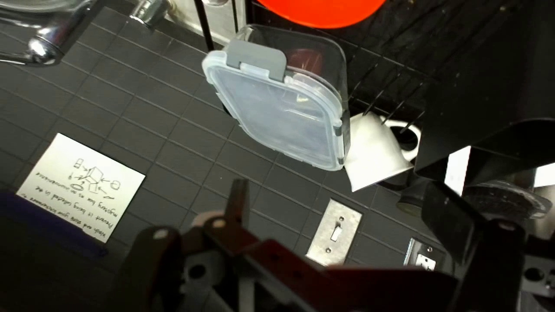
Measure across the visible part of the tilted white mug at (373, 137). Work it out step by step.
Physical size ~ 9.4 cm
Endpoints: (365, 115), (389, 178)
Apparent size = sqrt((389 - 365)**2 + (178 - 115)**2) = 67 px
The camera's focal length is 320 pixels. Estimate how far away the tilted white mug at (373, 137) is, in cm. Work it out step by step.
Distance from the camera = focal length * physical size / apparent size = 320 * 9.4 / 67 = 44.9 cm
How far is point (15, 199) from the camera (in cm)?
53.7
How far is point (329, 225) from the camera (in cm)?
56.9
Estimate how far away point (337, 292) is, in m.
0.07
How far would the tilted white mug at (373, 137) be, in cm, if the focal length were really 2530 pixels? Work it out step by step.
Distance from the camera = focal length * physical size / apparent size = 2530 * 9.4 / 67 = 355.0 cm
